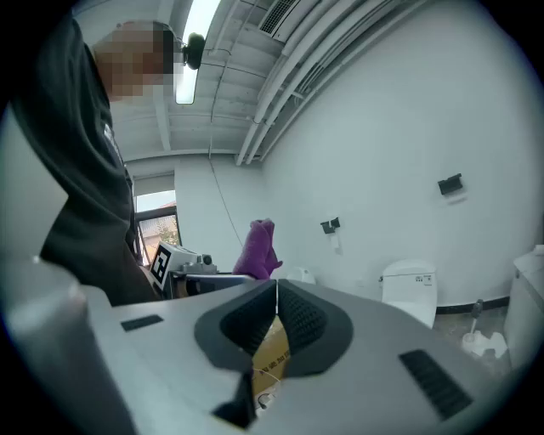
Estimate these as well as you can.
Compared with the cloth at (260,249), pixel (349,199) is farther from the lens by 99.6 cm.
Compared with pixel (162,259), pixel (262,144) is farther from the lens by 203.7 cm.
Compared with pixel (348,200), pixel (271,190) is farther from the lens by 109.7 cm.
Compared with pixel (175,113), pixel (243,197) is farther from the lens by 97.1 cm.
A straight line from pixel (162,259) to the cloth at (260,249) would be 15.3 cm long.
Between pixel (271,190) and pixel (262,144), the distance is 89.0 cm.
Straight-line distance, pixel (349,199) to pixel (243,197): 159.4 cm.
